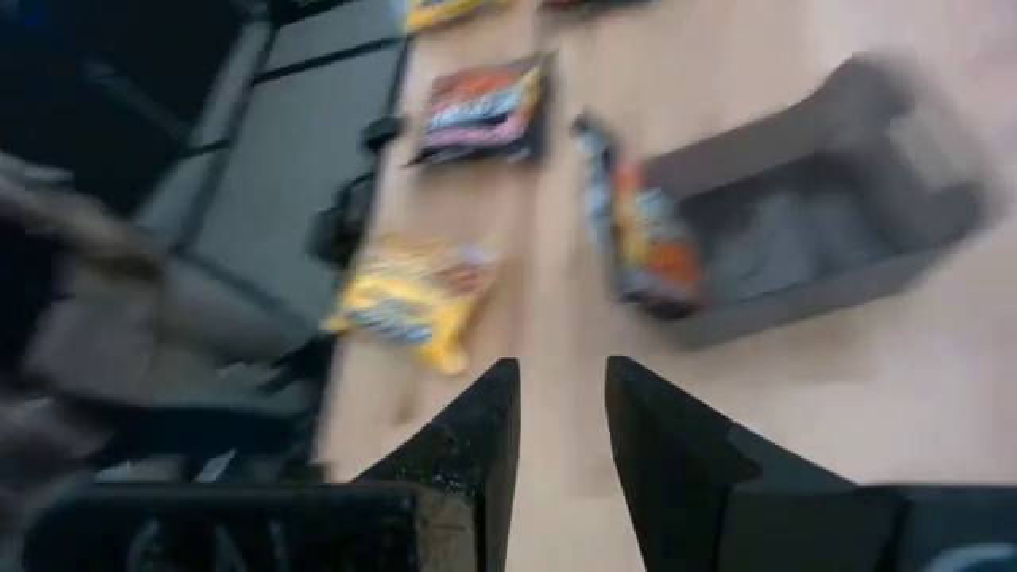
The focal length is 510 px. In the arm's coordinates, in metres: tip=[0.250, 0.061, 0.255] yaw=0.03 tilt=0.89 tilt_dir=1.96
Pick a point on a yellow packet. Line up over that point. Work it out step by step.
Yellow packet: pixel (418, 286)
Where the gripper would land: (690, 483)
Offset right in the image ≈ -0.195 m
Offset up in the image ≈ 0.161 m
Image right, in the arm's axes = (cos(yaw), sin(yaw)) = (cos(0.03), sin(0.03)) = (1.000, 0.030)
Image up, in the arm's axes = (-sin(yaw), cos(yaw)) = (-0.030, 1.000)
Move = offset right * image right + offset up * image up = -0.195 * (1.000, 0.030) + 0.161 * (-0.030, 1.000) = (-0.200, 0.155) m
Target = tip + move = (0.250, 0.061) + (-0.200, 0.155) = (0.050, 0.216) m
Distance to move = sqrt((-0.200)^2 + 0.155^2) = 0.253 m
Already lined up (within 0.02 m)? 0.253 >= 0.02, so no
